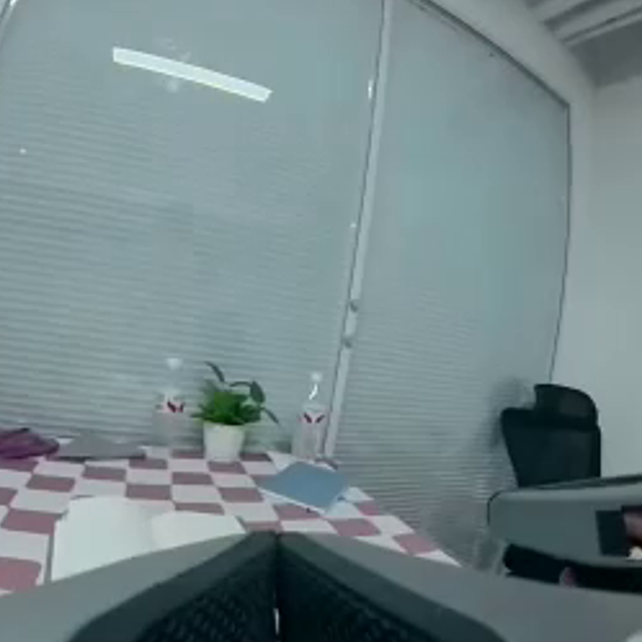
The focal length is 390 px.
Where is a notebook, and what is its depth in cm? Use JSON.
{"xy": [308, 486], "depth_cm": 80.2}
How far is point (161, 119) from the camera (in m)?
0.878
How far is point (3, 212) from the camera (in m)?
0.776
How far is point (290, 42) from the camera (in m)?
0.970
